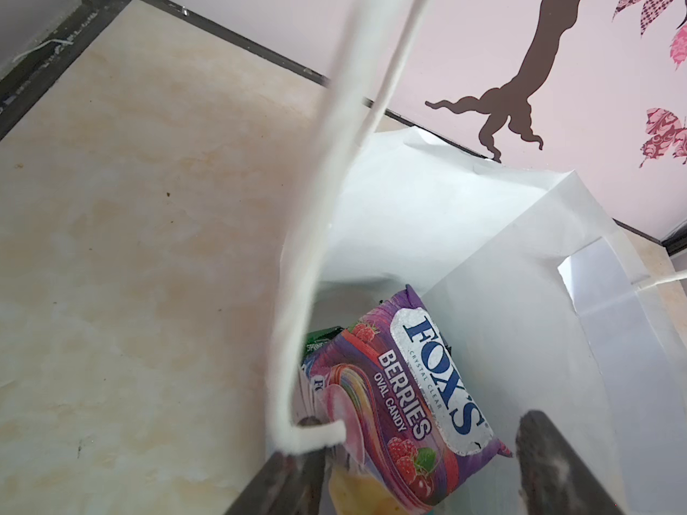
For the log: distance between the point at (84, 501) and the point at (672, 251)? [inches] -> approx. 43.6 inches
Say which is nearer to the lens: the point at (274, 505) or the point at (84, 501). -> the point at (274, 505)
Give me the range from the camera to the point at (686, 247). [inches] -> approx. 28.9 inches
